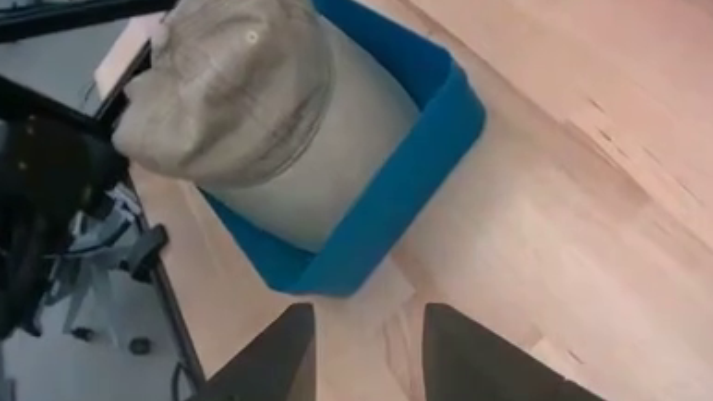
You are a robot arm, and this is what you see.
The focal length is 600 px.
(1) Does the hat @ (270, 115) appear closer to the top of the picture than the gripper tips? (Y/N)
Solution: Y.
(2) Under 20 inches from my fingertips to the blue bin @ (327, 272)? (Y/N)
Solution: Y
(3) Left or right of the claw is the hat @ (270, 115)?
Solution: Left, that's it.
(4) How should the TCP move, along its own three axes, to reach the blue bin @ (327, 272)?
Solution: Move the gripper 0.2 inches left, 4.5 inches down and 10.6 inches forward.
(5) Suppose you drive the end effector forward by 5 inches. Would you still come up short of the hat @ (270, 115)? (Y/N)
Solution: Y
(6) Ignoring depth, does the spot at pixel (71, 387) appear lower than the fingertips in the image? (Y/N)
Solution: Y.
